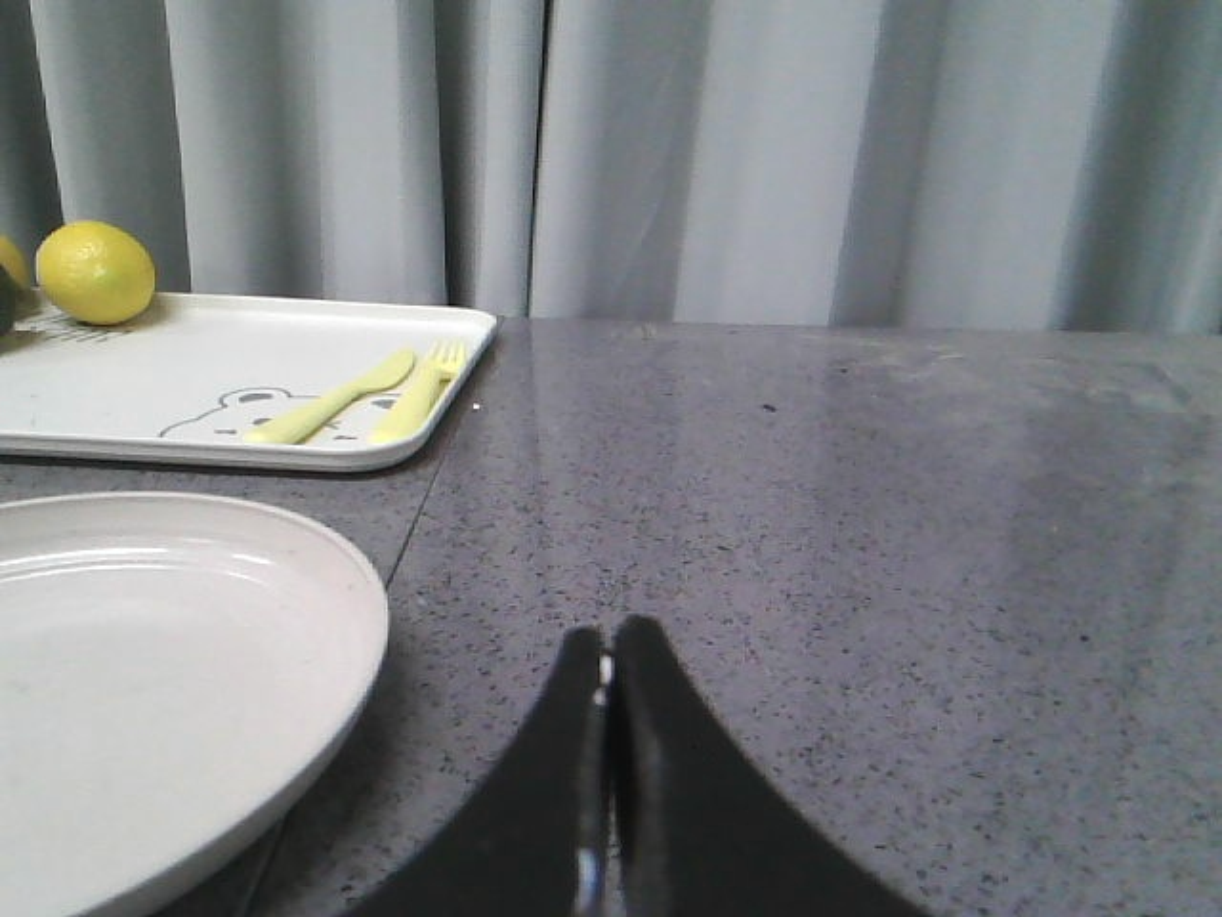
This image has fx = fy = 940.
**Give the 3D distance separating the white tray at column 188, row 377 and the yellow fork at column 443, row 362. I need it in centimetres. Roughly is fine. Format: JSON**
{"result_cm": 14}

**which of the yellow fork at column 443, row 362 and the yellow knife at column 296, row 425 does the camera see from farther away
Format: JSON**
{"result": "yellow fork"}

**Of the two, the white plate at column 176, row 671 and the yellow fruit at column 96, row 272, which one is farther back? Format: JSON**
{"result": "yellow fruit"}

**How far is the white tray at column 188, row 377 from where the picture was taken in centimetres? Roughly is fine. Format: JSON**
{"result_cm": 53}

